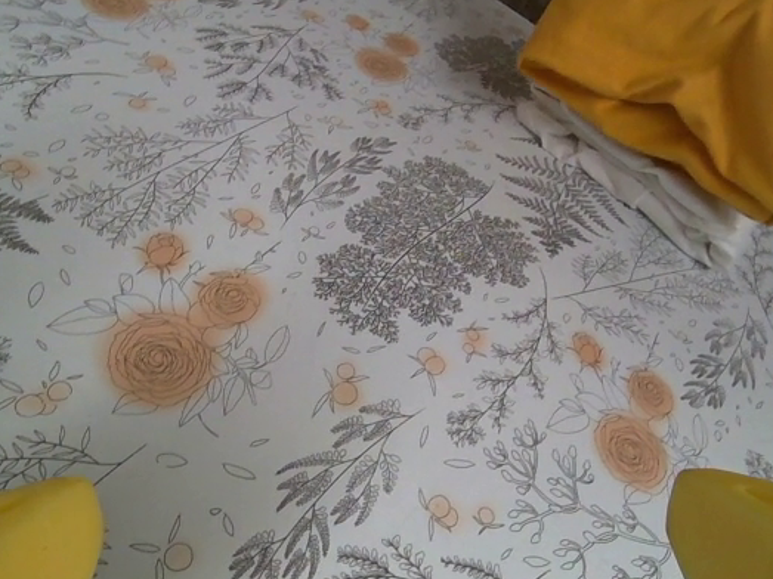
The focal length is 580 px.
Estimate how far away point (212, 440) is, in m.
0.218
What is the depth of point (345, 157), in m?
0.343
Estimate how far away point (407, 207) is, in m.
0.333
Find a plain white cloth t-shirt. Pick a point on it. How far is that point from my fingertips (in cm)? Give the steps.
Where the fingertips would meet: at (385, 499), depth: about 9.4 cm
Plain white cloth t-shirt: at (636, 192), depth: about 39.4 cm
Forward = object depth - fingertip depth = 39.4 - 9.4 = 30.0 cm
Right of the fingertips: about 17.8 cm
Down from the fingertips: about -10.0 cm
Total distance = sqrt(forward^2 + right^2 + down^2) = sqrt(30.0^2 + 17.8^2 + (-10.0)^2) = 36.3 cm
